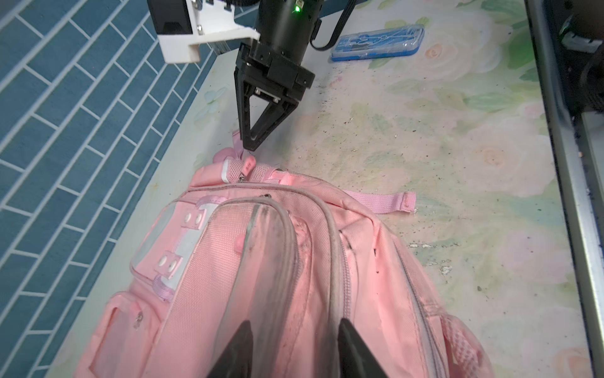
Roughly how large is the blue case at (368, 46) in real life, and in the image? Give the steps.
Actual span ~ 15.7 cm
Edges: (332, 52), (423, 38)
Span in the image = sqrt((423 - 332)**2 + (52 - 38)**2) = 92 px
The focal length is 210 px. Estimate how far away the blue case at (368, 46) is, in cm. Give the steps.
Depth = focal length * actual span / span in the image = 210 * 15.7 / 92 = 35.8 cm
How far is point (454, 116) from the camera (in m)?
0.278
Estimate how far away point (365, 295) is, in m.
0.160
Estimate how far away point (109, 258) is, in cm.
47.1
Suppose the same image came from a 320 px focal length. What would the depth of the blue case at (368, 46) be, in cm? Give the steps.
Depth = focal length * actual span / span in the image = 320 * 15.7 / 92 = 54.6 cm
